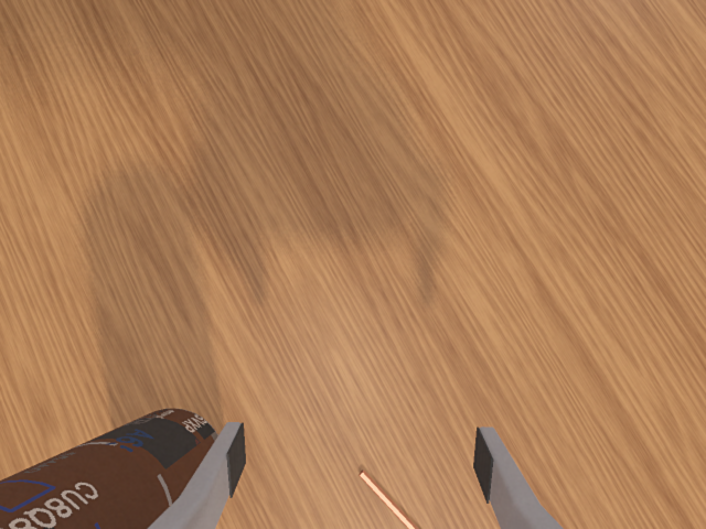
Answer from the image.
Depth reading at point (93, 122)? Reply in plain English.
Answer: I'd estimate 212 millimeters.
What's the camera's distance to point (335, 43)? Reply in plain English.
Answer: Somewhere near 214 millimeters.
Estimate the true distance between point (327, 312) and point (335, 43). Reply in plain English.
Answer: Looks like 144 millimeters.
